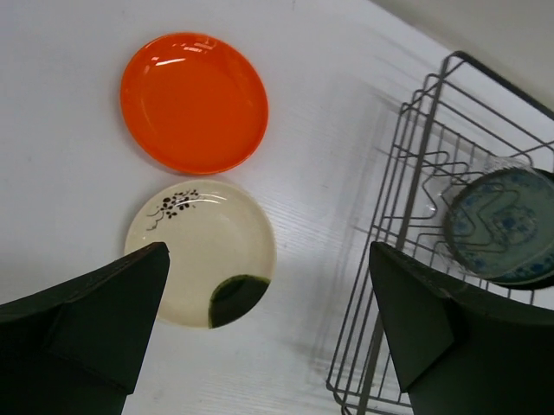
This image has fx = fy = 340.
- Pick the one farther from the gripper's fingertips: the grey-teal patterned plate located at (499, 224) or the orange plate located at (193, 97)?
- the grey-teal patterned plate
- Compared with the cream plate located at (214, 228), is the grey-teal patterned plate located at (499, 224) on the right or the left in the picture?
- right
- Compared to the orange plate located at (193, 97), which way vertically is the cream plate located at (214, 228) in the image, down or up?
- down
